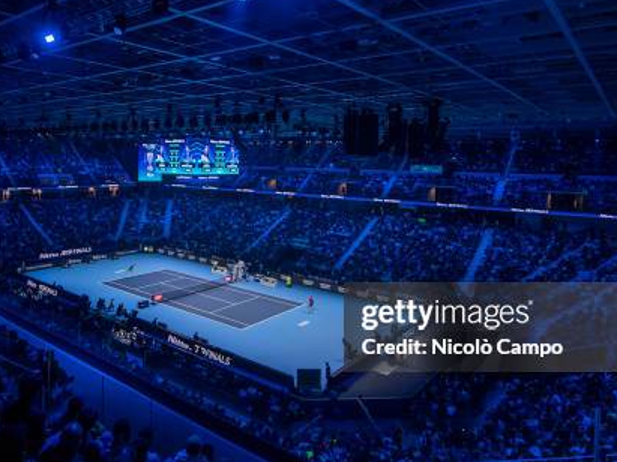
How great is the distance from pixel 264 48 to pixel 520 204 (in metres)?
28.6

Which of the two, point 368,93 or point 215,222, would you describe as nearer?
point 368,93

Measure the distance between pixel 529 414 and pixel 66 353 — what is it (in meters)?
12.3

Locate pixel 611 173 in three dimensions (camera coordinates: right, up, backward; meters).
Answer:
(18.68, 3.56, -32.92)

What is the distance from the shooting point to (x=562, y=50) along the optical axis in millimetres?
10908

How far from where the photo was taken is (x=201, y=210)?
4980 centimetres

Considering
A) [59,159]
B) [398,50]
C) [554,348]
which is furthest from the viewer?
[59,159]

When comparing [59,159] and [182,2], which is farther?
[59,159]

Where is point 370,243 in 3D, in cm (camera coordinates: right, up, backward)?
(440, -95, -3690)

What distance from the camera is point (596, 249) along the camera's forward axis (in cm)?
2958

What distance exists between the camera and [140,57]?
39.1ft

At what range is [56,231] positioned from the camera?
41.8m

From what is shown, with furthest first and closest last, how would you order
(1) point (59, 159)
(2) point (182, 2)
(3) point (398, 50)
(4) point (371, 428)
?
(1) point (59, 159)
(4) point (371, 428)
(3) point (398, 50)
(2) point (182, 2)

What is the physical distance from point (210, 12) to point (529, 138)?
32590 millimetres

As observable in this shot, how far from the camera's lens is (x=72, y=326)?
2111cm

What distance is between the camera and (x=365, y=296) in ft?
101

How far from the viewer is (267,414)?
15.6m

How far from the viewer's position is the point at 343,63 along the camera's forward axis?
12.2 metres

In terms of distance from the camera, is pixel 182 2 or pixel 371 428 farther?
pixel 371 428

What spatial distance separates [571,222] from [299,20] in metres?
30.7

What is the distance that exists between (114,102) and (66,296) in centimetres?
1076

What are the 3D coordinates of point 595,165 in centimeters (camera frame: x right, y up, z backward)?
(1810, 413, -3366)

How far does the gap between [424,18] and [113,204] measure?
47242 mm
